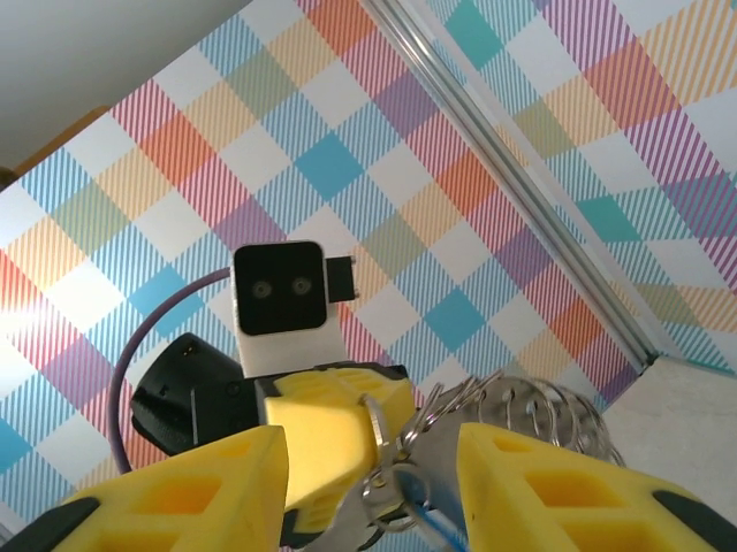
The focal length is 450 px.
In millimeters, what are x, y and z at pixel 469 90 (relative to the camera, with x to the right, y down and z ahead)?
(182, -321, 771)

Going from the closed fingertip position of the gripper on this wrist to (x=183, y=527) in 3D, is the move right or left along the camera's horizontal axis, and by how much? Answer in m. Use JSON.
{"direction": "left", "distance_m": 0.025}

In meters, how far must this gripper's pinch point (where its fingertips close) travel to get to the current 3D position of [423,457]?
0.035

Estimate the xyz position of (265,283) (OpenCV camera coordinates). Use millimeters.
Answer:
(-44, 3, 203)

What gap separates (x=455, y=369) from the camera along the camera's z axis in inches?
32.25

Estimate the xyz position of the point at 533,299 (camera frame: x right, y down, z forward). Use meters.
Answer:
(0.318, 0.041, 0.842)

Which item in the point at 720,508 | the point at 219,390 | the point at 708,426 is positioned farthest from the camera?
the point at 708,426

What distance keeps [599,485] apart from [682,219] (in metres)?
0.649

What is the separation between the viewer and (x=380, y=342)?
31.22 inches

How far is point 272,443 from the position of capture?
82 mm

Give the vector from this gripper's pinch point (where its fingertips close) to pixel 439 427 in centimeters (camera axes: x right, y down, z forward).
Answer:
(2.0, 0.6, 3.2)

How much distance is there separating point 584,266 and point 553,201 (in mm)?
138

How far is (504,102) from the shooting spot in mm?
716

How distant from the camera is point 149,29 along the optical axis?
1.021 metres

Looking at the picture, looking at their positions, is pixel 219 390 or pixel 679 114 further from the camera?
pixel 679 114

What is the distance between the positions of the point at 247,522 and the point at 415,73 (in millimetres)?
827

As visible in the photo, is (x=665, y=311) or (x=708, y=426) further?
(x=665, y=311)

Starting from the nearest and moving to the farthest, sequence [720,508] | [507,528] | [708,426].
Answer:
1. [507,528]
2. [720,508]
3. [708,426]

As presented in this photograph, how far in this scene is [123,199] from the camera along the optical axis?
2.348ft

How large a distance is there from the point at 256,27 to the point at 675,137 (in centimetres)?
63.0

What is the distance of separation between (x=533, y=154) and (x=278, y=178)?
1.399 ft

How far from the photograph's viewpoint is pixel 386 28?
30.52 inches

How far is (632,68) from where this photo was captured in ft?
1.617

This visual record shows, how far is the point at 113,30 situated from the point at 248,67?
1.647ft

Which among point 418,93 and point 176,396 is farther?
point 418,93

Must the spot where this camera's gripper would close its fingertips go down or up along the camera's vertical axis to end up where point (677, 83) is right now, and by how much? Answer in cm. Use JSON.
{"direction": "up", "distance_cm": 23.7}

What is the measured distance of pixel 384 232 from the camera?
2.586 feet
